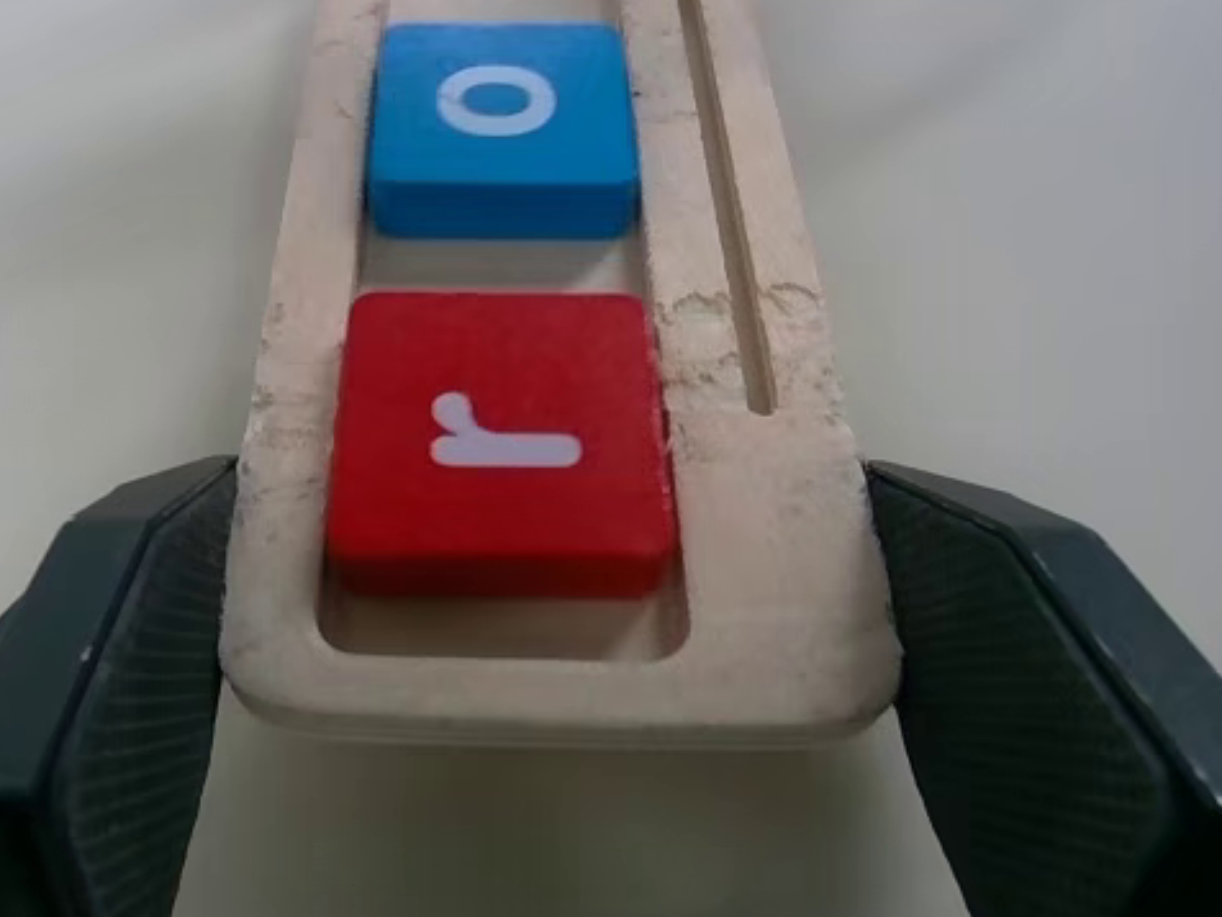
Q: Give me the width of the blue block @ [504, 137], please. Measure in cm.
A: It measures about 3.1 cm.
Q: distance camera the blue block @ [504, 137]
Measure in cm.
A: Depth: 12.1 cm.
